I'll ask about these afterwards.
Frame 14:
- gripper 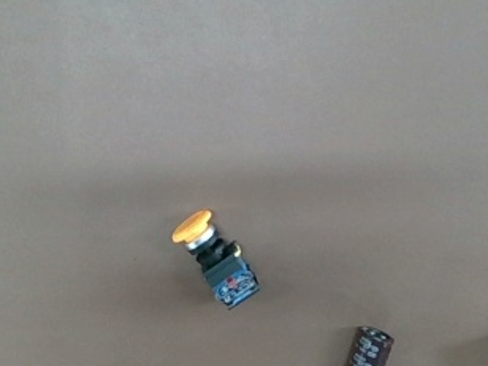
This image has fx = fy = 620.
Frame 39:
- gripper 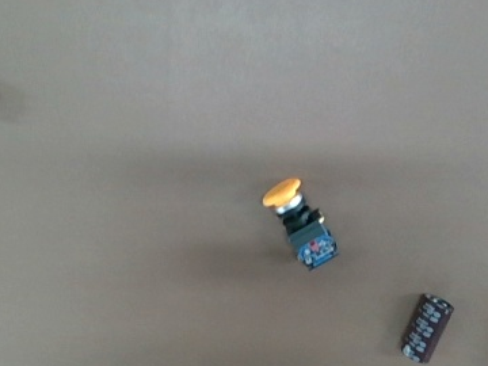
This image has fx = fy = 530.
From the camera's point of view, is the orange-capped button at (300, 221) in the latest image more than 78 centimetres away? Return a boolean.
false

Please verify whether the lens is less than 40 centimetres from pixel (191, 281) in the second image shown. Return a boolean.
false

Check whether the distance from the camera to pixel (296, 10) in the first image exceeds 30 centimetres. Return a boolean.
true

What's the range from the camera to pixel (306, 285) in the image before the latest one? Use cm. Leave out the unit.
54.1

